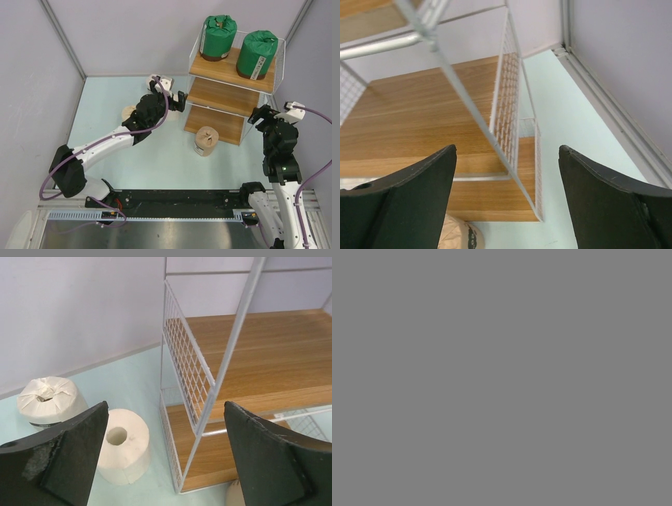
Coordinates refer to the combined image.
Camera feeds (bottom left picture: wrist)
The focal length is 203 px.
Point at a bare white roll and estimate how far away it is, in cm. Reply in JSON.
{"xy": [123, 443], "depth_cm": 33.6}
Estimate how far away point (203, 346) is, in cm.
28.0
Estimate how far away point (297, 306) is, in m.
0.630
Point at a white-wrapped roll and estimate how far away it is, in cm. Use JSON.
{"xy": [46, 402], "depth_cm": 36.7}
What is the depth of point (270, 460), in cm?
8.4
